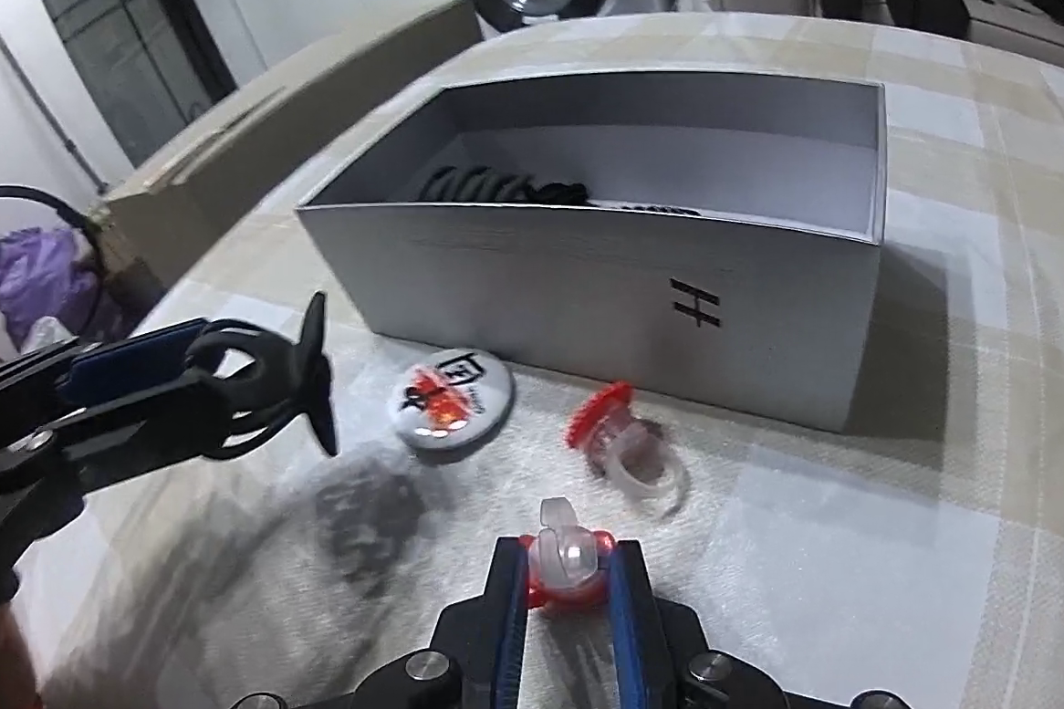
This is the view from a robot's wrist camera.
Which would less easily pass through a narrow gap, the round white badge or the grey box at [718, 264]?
The grey box

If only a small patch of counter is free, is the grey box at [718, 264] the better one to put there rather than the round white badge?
No

